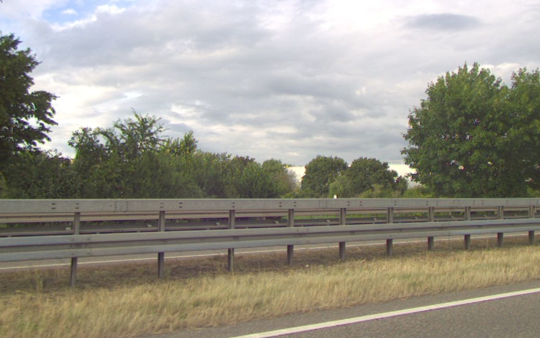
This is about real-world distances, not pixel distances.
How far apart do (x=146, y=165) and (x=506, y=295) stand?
16652 mm

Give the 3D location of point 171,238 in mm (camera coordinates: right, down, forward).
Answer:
(-1564, 1050, 7985)

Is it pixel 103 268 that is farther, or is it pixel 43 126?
pixel 43 126

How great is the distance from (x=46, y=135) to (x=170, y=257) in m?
12.2

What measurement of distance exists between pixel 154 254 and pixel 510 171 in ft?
104

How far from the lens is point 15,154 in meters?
17.9

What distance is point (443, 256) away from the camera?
9764mm

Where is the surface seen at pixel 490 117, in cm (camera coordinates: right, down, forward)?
(1337, -296, 3260)

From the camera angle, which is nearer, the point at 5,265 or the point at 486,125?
the point at 5,265

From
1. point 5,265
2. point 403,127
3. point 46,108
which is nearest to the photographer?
point 5,265

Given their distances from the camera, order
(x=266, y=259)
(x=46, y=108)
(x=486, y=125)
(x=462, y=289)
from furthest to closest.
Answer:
(x=486, y=125) > (x=46, y=108) > (x=266, y=259) > (x=462, y=289)

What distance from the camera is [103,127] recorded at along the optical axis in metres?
20.3

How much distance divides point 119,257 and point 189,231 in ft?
5.39

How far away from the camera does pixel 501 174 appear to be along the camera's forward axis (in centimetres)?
3493

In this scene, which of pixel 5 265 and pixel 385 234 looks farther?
pixel 385 234

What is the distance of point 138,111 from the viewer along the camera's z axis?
20.7 m

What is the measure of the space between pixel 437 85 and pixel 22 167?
25.9 meters

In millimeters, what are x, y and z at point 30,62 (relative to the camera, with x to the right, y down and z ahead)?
(-7917, -3385, 16354)

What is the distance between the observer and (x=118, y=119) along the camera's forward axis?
20943 millimetres

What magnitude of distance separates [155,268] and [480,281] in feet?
16.2

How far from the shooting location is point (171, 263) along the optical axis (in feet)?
29.1

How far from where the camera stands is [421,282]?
7.28 meters

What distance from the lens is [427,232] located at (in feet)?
39.4
